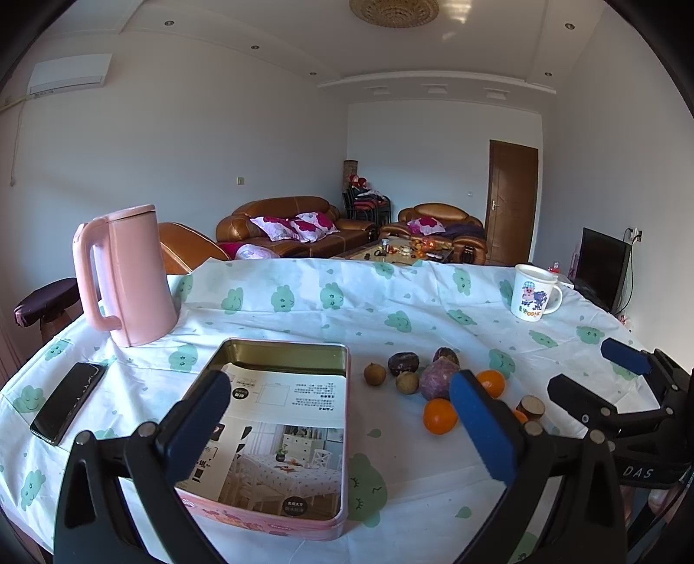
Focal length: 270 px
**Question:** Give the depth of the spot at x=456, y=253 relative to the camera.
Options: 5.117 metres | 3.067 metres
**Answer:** 3.067 metres

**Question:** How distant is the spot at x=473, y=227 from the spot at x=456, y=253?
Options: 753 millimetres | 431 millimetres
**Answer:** 753 millimetres

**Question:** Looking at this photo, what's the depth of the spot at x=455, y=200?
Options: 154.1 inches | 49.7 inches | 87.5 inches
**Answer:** 154.1 inches

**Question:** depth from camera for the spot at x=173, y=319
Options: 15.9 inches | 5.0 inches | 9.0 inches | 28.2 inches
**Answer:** 15.9 inches

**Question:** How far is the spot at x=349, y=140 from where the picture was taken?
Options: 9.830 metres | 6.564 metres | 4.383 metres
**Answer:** 4.383 metres

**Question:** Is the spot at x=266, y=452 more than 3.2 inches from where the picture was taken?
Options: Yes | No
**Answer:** Yes

